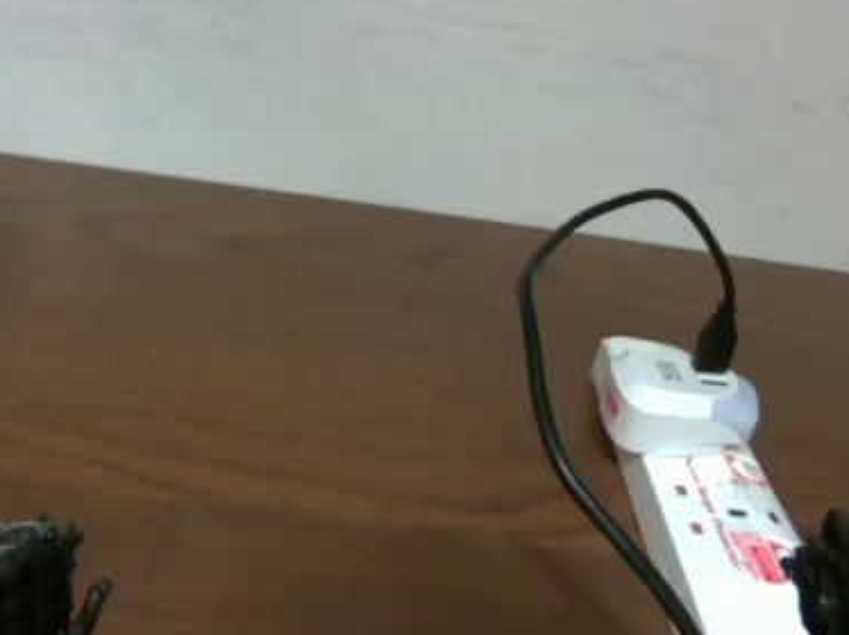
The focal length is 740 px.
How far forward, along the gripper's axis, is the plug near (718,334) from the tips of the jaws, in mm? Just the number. 238
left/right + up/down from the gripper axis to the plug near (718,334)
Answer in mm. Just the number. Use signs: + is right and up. [+137, -78]
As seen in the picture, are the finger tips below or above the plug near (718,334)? below
